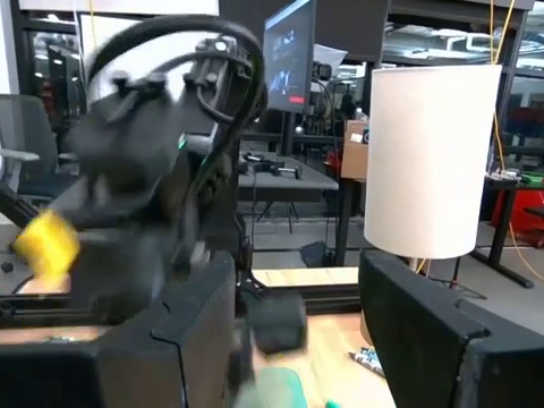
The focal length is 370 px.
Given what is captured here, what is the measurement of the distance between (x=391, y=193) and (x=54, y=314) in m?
0.538

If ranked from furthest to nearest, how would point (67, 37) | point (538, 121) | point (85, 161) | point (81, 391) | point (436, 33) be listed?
point (538, 121), point (436, 33), point (67, 37), point (85, 161), point (81, 391)

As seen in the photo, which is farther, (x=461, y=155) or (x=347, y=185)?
(x=347, y=185)

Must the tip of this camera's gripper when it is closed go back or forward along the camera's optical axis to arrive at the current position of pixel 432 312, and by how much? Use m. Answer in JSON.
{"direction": "back", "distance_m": 0.041}

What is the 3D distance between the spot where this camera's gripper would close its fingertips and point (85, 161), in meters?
0.155

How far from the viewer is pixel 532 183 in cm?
259.8

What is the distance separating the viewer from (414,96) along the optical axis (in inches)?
17.81

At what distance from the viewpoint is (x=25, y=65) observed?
118.45 inches

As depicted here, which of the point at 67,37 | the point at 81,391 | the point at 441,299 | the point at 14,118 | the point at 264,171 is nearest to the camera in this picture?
the point at 81,391

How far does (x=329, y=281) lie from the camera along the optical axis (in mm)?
767

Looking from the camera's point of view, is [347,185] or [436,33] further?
[436,33]

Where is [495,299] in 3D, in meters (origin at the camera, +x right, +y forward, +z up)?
(1.513, 2.487, -0.647)

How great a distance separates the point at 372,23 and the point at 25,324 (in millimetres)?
3453

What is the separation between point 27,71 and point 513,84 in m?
4.872

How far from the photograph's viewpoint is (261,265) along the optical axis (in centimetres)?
268.4

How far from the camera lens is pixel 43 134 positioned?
99.60 inches

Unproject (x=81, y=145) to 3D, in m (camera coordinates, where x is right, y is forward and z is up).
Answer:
(-0.108, 0.206, 0.033)

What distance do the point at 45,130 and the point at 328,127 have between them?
237.5 centimetres

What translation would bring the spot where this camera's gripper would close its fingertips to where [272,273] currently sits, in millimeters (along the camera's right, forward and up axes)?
(-8, 675, -130)

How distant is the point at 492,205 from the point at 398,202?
3.409 meters

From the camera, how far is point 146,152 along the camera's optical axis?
8.22 inches

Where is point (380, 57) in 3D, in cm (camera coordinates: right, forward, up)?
(98.3, 334.0, 133.3)

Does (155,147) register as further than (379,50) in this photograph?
No

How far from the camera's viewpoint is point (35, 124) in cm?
247.7

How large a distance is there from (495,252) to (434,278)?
2.420 ft

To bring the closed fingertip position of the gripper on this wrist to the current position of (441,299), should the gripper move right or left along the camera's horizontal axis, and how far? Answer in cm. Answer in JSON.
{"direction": "right", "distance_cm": 2.5}

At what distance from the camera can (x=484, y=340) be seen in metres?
0.059
